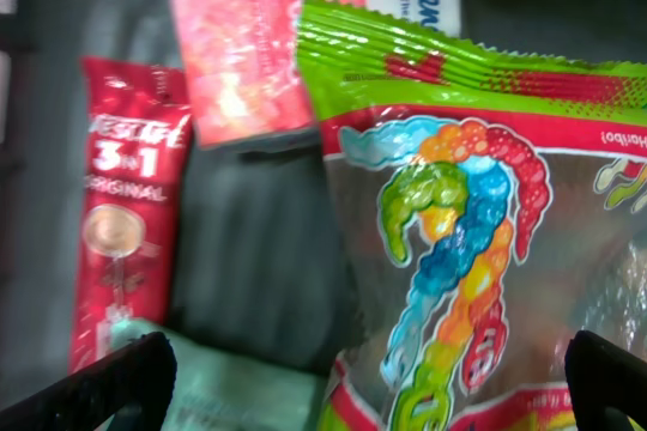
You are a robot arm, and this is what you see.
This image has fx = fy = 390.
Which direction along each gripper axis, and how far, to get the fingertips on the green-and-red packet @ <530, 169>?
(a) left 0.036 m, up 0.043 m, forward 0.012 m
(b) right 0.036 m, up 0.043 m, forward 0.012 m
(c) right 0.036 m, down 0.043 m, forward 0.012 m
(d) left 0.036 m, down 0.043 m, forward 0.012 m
(b) right 0.036 m, up 0.043 m, forward 0.012 m
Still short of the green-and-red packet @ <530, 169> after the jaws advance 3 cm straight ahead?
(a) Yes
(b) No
(b) No
